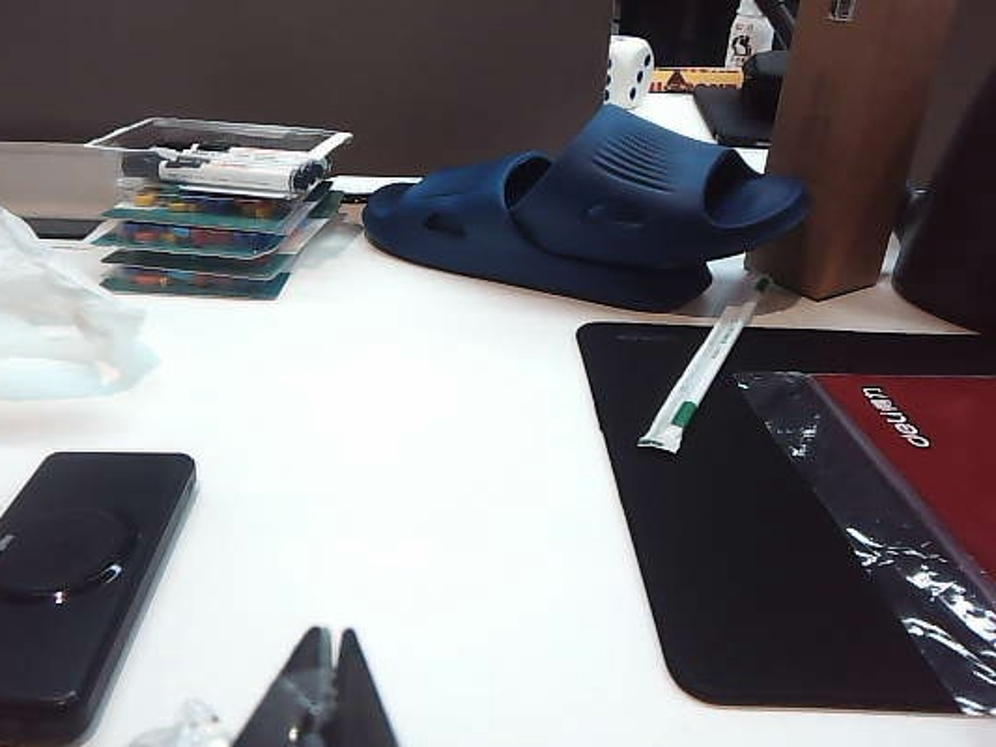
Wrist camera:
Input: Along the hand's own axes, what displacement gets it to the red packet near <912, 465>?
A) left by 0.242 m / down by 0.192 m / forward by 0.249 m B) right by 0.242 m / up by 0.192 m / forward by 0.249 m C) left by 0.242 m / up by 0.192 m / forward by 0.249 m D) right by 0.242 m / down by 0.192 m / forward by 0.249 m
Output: D) right by 0.242 m / down by 0.192 m / forward by 0.249 m
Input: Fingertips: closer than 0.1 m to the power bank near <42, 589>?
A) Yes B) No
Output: B) No
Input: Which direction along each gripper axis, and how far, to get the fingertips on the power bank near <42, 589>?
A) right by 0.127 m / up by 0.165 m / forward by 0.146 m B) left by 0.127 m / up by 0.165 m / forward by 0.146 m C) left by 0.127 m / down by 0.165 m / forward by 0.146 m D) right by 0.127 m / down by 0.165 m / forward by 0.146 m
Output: C) left by 0.127 m / down by 0.165 m / forward by 0.146 m
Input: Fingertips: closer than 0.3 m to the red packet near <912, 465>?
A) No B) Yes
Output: A) No
